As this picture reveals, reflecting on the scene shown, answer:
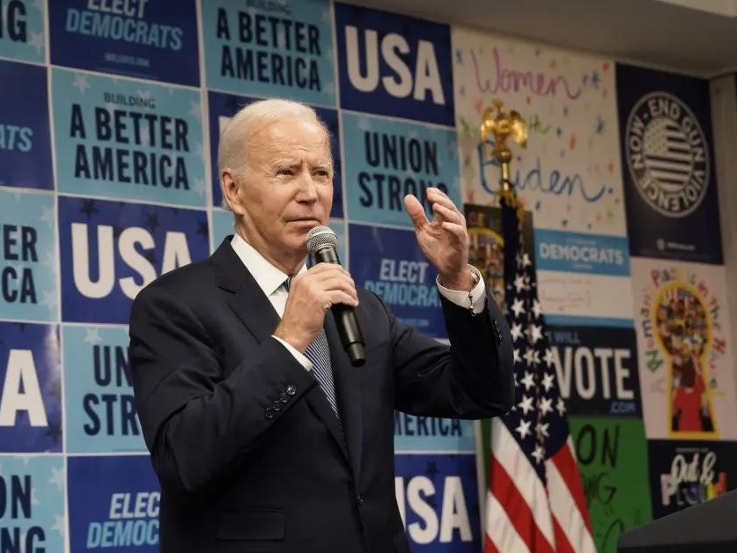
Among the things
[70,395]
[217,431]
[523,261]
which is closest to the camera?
[217,431]

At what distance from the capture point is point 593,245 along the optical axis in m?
6.07

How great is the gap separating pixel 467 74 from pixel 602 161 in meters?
0.76

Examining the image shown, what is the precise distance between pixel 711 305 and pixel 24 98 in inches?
128

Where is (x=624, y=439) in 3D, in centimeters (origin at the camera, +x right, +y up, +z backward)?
(103, -66, -598)

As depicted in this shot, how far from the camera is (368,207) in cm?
539

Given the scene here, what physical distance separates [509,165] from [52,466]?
221 cm

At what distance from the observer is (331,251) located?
2348 millimetres

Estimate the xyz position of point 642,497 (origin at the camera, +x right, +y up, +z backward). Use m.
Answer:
(1.10, -0.89, -5.98)

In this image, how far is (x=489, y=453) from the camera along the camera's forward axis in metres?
5.49

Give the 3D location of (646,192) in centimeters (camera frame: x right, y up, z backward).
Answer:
(119, 36, -633)

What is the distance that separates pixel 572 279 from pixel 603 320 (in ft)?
0.74

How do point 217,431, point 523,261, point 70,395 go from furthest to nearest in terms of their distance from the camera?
point 523,261 > point 70,395 > point 217,431

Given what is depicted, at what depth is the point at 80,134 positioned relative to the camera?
4.69 meters

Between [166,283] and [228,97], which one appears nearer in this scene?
[166,283]

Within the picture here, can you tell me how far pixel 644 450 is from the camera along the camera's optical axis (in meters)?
6.04

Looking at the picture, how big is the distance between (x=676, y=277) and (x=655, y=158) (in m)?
0.52

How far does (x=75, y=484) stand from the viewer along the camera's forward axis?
177 inches

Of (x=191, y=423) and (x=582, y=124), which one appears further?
(x=582, y=124)

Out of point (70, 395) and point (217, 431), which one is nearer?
point (217, 431)

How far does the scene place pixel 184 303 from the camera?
2.34m

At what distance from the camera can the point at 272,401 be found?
85.5 inches

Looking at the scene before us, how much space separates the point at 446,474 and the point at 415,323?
562 mm
